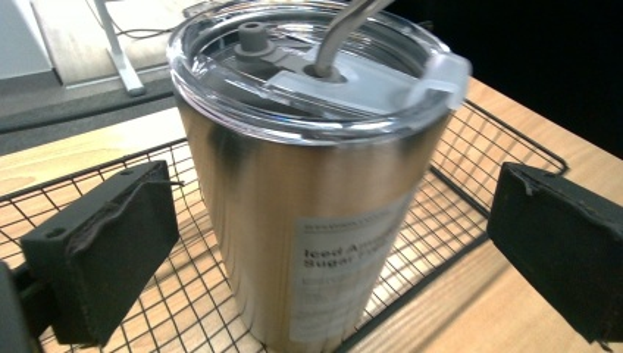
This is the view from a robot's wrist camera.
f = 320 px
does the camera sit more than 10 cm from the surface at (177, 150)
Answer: yes
